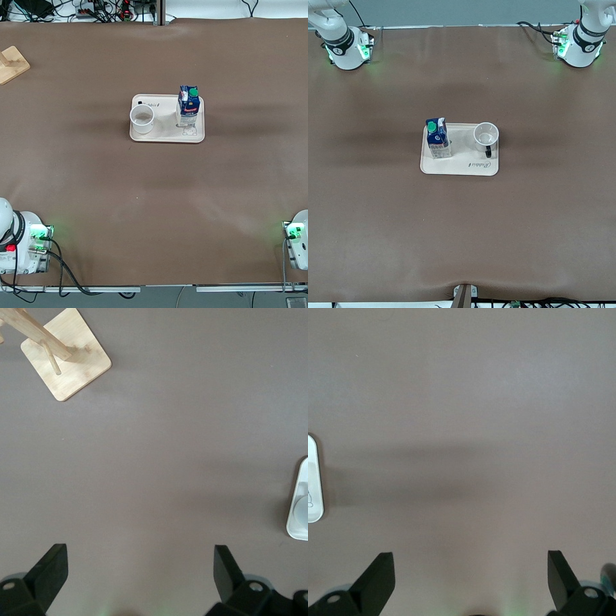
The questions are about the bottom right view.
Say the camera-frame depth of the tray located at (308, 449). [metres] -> Roughly 0.635 m from the viewpoint.
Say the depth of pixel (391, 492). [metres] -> Roughly 0.643 m from the viewpoint.
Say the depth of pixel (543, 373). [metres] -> Roughly 0.549 m from the viewpoint.
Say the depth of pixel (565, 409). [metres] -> Roughly 0.559 m from the viewpoint.
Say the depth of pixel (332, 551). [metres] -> Roughly 0.693 m from the viewpoint.
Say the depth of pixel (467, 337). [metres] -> Roughly 0.552 m from the viewpoint.
